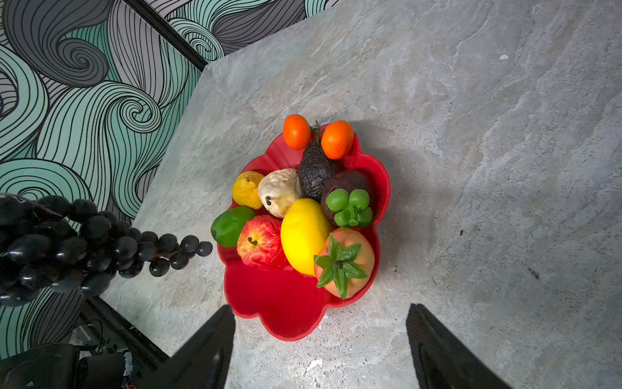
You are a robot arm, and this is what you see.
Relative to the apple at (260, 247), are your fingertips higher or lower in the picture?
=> lower
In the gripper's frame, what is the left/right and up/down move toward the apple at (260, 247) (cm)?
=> left: 7, down: 9
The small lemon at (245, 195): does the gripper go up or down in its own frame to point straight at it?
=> down
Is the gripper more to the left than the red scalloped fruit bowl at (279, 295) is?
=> no
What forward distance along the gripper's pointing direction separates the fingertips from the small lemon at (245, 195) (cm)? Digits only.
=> 22
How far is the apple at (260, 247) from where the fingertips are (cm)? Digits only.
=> 19
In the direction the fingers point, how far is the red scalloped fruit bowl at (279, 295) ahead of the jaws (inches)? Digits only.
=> 5
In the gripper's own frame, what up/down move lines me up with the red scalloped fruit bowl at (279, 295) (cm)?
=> down: 15
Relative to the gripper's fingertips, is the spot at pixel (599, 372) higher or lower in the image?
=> lower
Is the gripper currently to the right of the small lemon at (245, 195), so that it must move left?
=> yes
